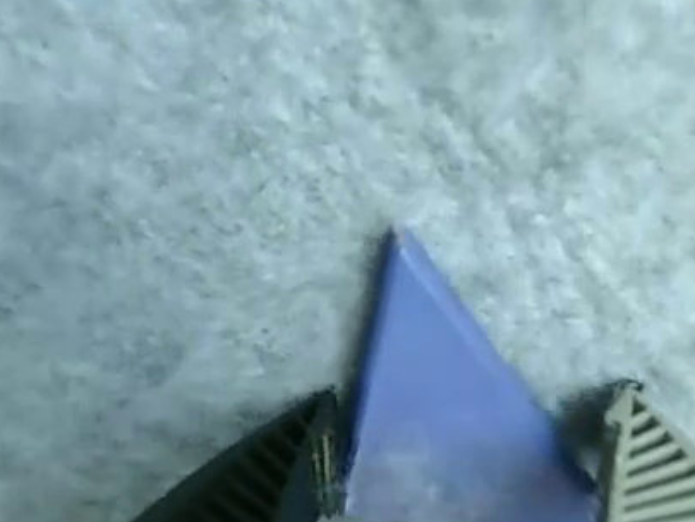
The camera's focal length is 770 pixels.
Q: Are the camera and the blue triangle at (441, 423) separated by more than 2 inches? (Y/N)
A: Y.
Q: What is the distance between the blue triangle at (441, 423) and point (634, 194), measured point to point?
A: 1.6 inches.
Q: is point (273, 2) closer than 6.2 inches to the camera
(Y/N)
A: Y.
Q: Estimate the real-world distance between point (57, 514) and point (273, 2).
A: 3.5 inches.
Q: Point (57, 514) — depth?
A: 5.0 inches.
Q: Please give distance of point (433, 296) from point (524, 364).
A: 0.8 inches.
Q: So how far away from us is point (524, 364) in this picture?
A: 4.4 inches.
